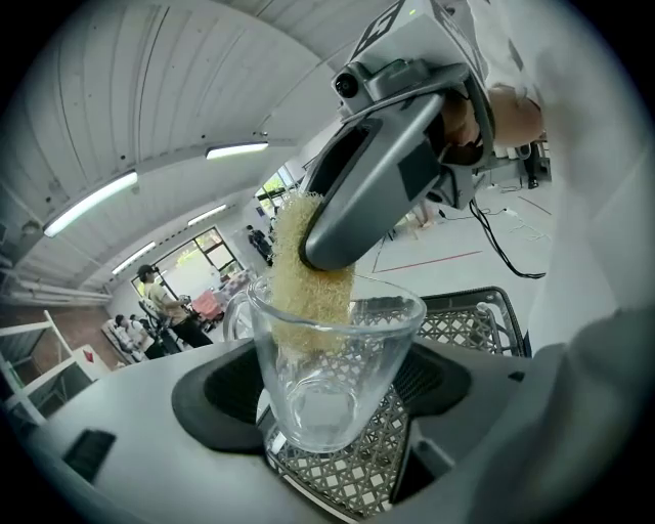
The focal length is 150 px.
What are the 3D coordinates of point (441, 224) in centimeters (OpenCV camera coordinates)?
(171.4, -55.7, 199.1)

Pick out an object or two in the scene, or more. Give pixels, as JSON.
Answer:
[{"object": "scrubber", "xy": [308, 277]}, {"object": "bowl", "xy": [328, 339]}]

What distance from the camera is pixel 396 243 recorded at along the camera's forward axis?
2254mm

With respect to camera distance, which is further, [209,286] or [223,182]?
[209,286]

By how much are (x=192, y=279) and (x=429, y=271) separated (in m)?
6.119

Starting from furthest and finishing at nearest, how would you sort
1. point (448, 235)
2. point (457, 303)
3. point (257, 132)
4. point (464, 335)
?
point (257, 132), point (448, 235), point (457, 303), point (464, 335)

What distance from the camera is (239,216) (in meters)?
5.361

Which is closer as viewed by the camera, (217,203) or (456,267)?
(456,267)

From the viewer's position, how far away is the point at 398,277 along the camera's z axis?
5.280 feet

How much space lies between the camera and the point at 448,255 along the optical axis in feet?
4.724

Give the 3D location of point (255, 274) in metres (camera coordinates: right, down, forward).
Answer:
(-1.284, 0.237, 2.571)

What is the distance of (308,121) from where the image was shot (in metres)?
2.701

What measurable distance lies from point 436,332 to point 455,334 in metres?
0.054

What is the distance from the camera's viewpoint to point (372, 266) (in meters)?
2.095

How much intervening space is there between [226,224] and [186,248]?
1641 mm

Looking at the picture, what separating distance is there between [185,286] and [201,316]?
120.8cm

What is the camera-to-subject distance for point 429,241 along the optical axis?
1.844 metres

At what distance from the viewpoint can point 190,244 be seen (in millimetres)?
4176
